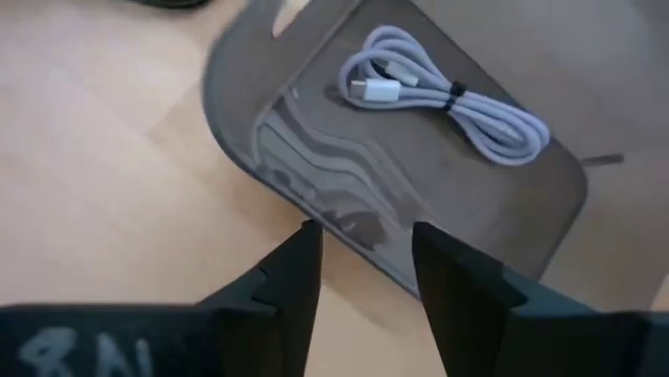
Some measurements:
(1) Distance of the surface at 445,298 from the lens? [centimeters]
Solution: Roughly 8.0 centimeters.
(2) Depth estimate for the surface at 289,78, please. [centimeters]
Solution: Its depth is about 16.0 centimeters.
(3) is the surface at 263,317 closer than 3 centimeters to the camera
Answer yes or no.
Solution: no
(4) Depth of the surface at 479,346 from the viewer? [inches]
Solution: That's 2.6 inches.
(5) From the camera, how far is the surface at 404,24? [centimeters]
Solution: It's 17.7 centimeters away.
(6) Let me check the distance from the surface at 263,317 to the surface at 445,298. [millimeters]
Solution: Looks like 45 millimeters.
